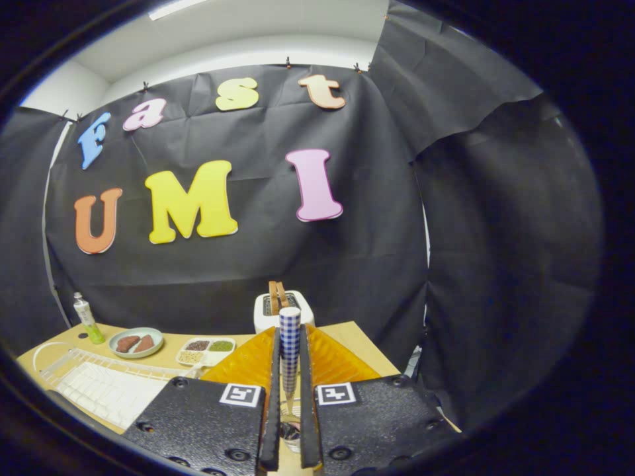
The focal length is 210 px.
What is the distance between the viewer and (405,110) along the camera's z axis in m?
0.684

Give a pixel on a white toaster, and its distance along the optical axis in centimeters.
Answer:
(265, 315), 40.7 centimeters

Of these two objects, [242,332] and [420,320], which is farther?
[420,320]

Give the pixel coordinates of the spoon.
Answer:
(289, 357)

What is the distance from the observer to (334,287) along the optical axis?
752 mm

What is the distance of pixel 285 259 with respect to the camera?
0.715 m

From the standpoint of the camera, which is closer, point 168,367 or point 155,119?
point 168,367

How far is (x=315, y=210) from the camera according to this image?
29.31 inches

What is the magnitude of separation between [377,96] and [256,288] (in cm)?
112.9

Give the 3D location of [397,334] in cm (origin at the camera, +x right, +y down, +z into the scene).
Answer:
(36.3, 47.4, 79.6)

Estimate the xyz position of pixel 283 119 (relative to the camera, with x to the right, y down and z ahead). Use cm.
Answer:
(-12.3, -56.8, 74.7)

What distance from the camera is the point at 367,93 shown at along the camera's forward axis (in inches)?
30.99

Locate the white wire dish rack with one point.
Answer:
(103, 389)

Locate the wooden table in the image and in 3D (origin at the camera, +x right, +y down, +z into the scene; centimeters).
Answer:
(355, 338), at (11.6, 32.1, 53.3)

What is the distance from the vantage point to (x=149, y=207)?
607 millimetres

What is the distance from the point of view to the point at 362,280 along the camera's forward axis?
0.773m

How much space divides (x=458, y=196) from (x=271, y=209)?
665mm

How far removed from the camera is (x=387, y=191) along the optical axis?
809mm

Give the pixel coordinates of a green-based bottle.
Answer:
[86, 319]

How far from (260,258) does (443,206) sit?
2.304 ft

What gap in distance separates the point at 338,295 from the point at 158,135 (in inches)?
41.86
